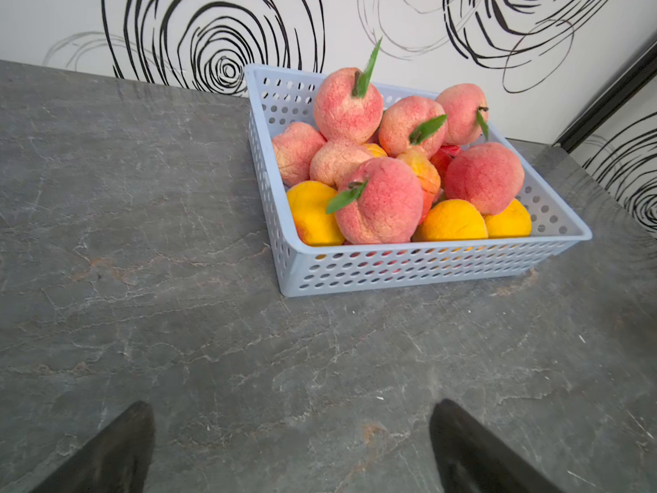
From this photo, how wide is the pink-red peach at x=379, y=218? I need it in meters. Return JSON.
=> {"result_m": 0.051}
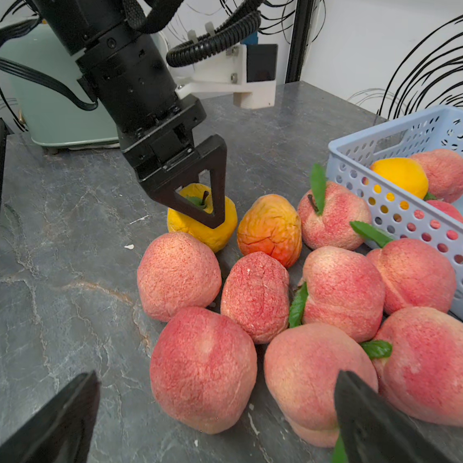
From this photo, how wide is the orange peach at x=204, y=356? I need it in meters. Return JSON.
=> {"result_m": 0.066}
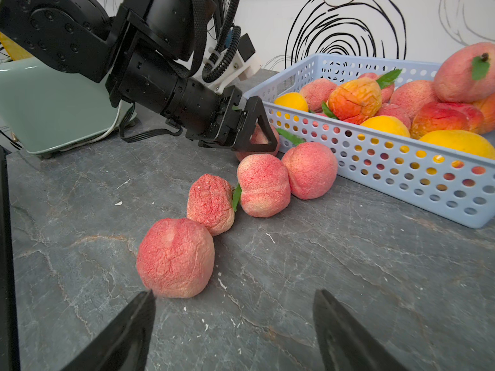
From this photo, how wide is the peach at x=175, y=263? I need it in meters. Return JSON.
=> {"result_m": 0.069}
